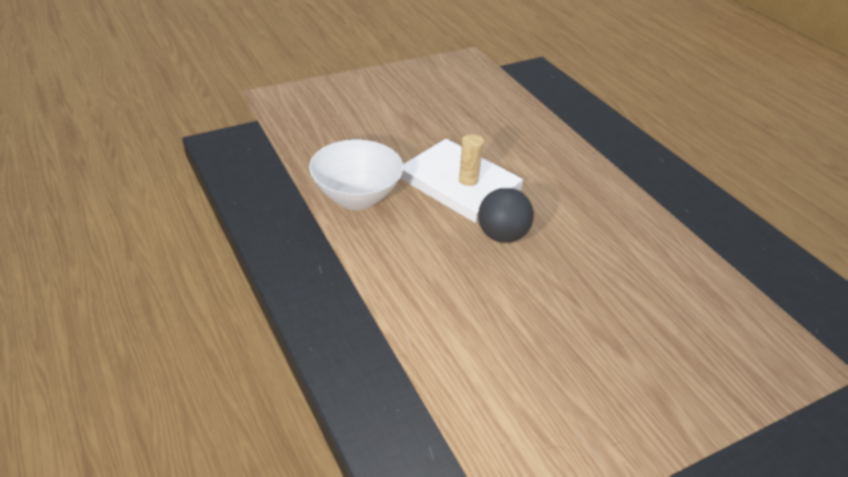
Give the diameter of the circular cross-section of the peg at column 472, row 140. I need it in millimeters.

23

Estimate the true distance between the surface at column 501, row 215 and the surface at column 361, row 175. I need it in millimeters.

181

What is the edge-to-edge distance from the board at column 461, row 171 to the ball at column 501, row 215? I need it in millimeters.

8

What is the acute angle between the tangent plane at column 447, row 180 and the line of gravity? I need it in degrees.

90

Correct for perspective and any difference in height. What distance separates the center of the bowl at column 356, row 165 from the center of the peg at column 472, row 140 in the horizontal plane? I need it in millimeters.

124

